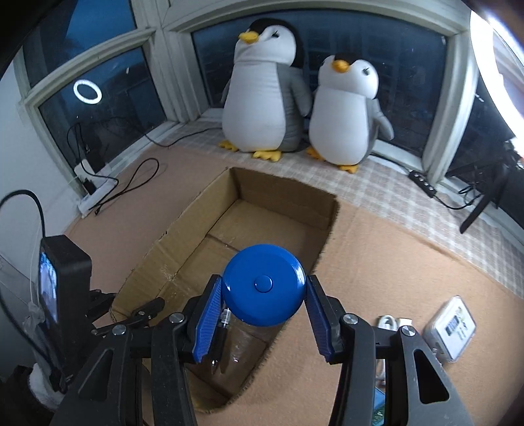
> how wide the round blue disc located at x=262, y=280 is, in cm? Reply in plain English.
Measured across, the round blue disc located at x=262, y=280 comes to 4.8cm.
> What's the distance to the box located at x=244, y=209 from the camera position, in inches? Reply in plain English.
Measured from the camera, the box located at x=244, y=209 is 12.0in away.
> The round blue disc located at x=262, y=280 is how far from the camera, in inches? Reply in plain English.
The estimated depth of the round blue disc located at x=262, y=280 from the camera is 4.4in.
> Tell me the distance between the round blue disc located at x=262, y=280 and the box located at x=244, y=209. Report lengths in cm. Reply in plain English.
The distance from the round blue disc located at x=262, y=280 to the box located at x=244, y=209 is 20.4cm.
